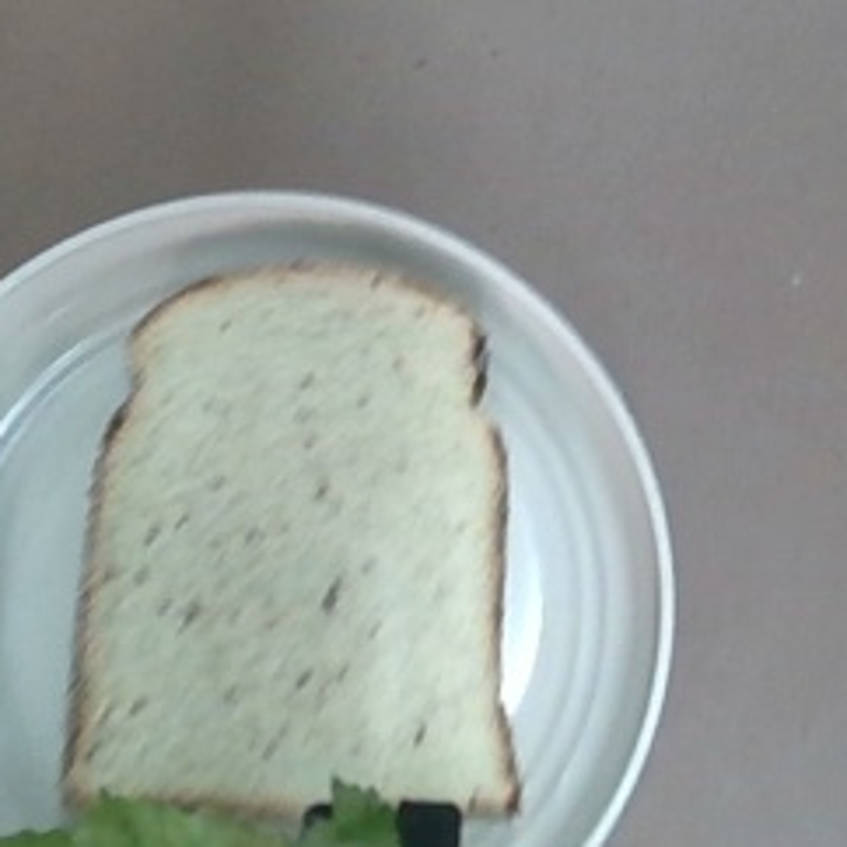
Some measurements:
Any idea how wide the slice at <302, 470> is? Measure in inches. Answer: 3.9in
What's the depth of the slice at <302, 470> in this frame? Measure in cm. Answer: 33.0cm
